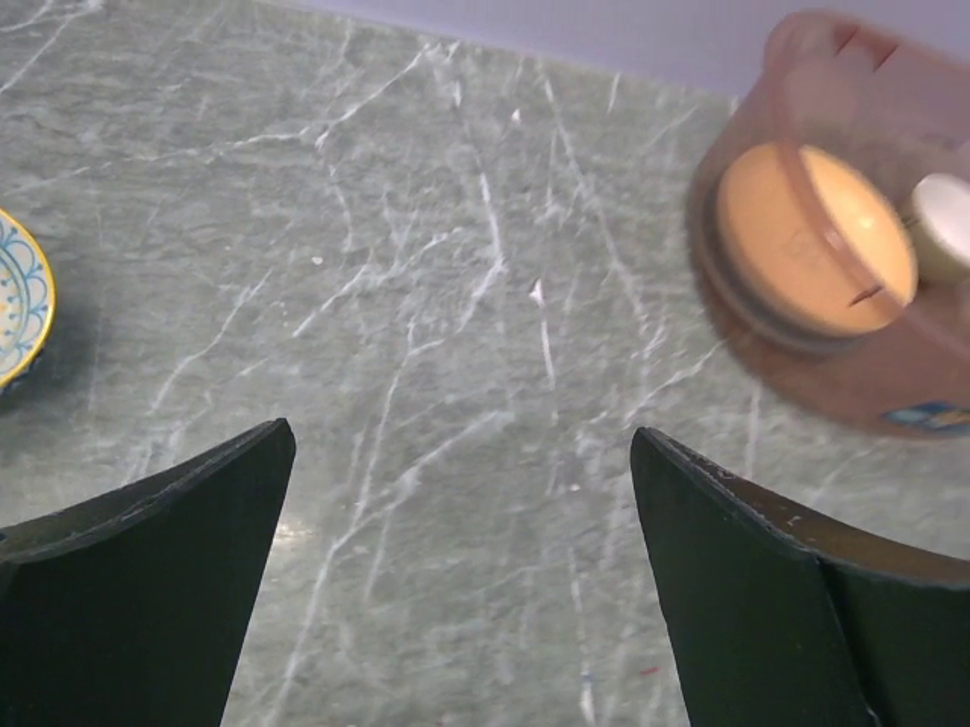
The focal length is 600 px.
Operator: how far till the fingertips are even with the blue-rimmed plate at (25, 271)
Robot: Roughly 16.0 cm
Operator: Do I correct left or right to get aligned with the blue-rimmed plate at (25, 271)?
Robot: Left
